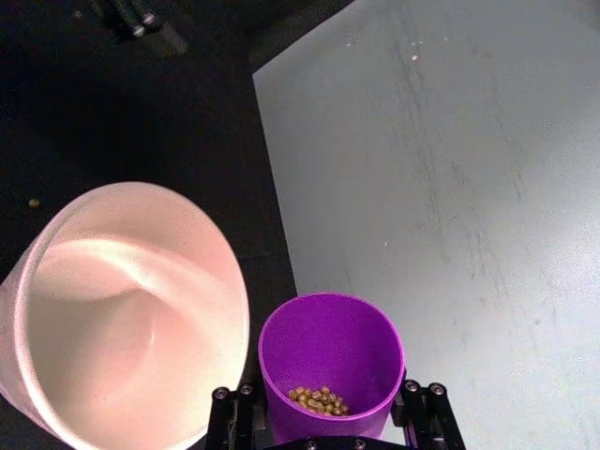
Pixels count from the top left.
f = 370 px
Please compute the straight-line distance between the empty bowl located at (122, 309) and the beans located at (317, 400). Answer: 5.7 inches
Is the empty bowl located at (122, 309) nearer to the camera than the tipped cup located at (331, 352), or the other way round? Answer: the tipped cup
Estimate the true distance between the tipped cup located at (331, 352) and the surface at (296, 281). Answer: 24.9 inches
